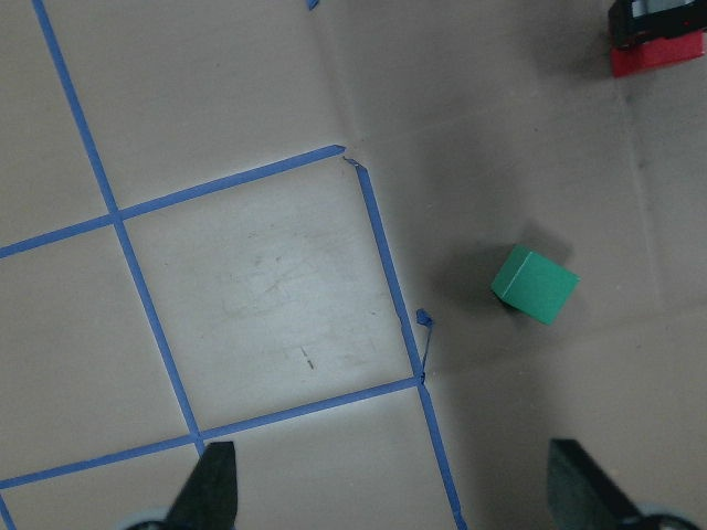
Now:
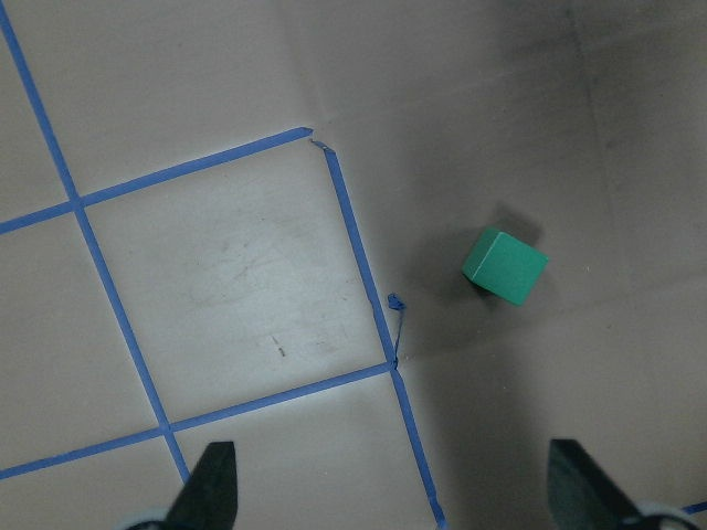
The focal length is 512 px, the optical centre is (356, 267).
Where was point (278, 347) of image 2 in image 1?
[307, 359]
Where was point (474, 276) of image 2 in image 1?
[504, 294]
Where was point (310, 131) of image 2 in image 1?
[343, 149]
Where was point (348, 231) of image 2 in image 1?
[378, 247]
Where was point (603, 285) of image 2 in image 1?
[634, 305]
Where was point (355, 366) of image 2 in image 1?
[382, 379]
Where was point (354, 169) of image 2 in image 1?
[385, 186]
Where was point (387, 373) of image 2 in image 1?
[414, 388]
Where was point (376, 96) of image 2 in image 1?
[408, 115]
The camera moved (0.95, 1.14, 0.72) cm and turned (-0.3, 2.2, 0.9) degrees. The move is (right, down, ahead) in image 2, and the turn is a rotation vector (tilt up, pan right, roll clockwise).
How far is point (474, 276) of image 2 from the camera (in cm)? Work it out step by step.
Same point in image 1: (504, 294)
Lens distortion: small
With the camera's turn undone = (504, 294) rotated by (0.3, -2.2, -0.9) degrees = (483, 289)
Disparity in y = 289 - 276 = 13 px
Pixels from centre = 289 - 267 = 22 px
Depth = (focal length × move down - pixels from centre × move ahead) / disparity = (512 × 1.14 - 22 × 0.72) / 13 = (583.68 - 15.84) / 13 = 567.84 / 13 = 43.7 cm
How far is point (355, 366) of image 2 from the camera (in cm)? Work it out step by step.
Same point in image 1: (382, 379)
Lens distortion: small
With the camera's turn undone = (382, 379) rotated by (0.3, -2.2, -0.9) degrees = (364, 376)
Disparity in y = 376 - 366 = 10 px
Pixels from centre = 376 - 267 = 109 px
Depth = (focal length × move down - pixels from centre × move ahead) / disparity = (512 × 1.14 - 109 × 0.72) / 10 = (583.68 - 78.48) / 10 = 505.2 / 10 = 50.5 cm
